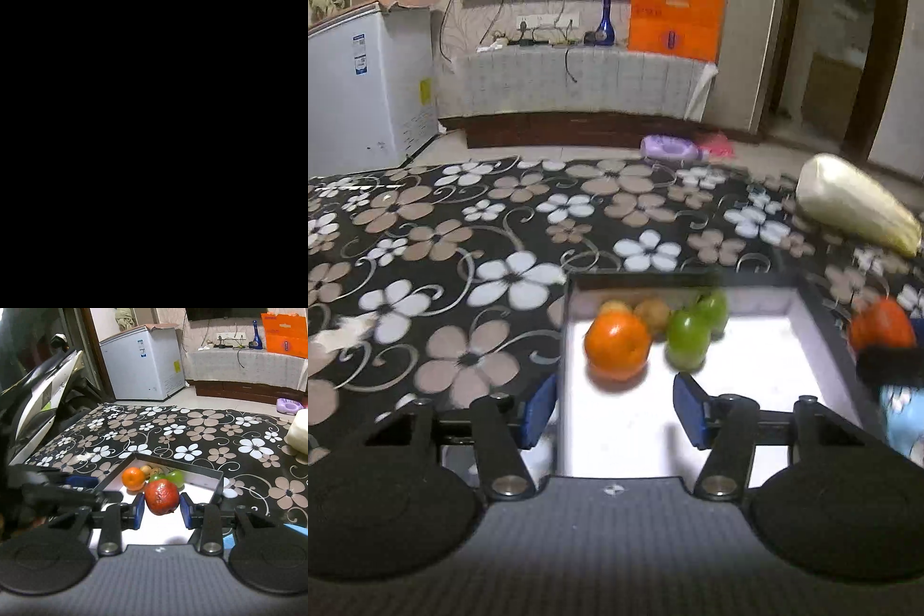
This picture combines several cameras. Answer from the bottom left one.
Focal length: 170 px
camera depth of the point at (x=167, y=373): 1.78 m.
camera-to-wrinkled red fruit at (x=162, y=496) distance: 0.14 m.
Euclidean distance the flowered cloth at (x=206, y=431) to the point at (x=26, y=447): 1.04 m.
camera depth of the flowered cloth at (x=206, y=431): 0.40 m.
the point at (x=294, y=520)-the point at (x=26, y=447) closer to camera: The point at (x=294, y=520).
the point at (x=148, y=312) distance from the wrinkled red fruit at (x=162, y=496): 2.50 m.
